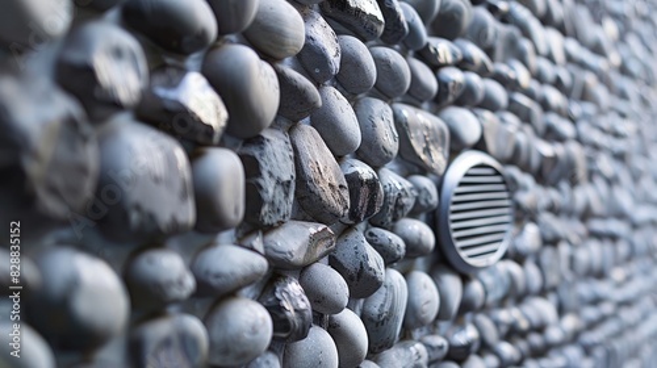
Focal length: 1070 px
- Is the circular plastic vent cover more than 0.4 metres from where the picture was taken?
- Yes.
- Camera-to-flat gray pebble @ (76, 300) range? Report lengths in meters.
- Roughly 0.612 metres.
- Please determine how far apart the flat gray pebble @ (76, 300) and the vent plastic rim @ (447, 205) are. Report lengths in meters.
- About 0.468 metres.
- Estimate how far from the lens the vent plastic rim is. Report lengths in meters.
- 1.001 metres from the camera.
- How much farther off is pixel (444, 289) than pixel (153, 297)? Report lengths in meters.
- Close to 0.349 metres.
- Which has the larger distance to the camera, pixel (321, 224) or pixel (164, 258)?
- That would be pixel (321, 224).
- Estimate the camera's range to the oval stone @ (142, 183). Report lengths in meters.
- Looks like 0.644 metres.
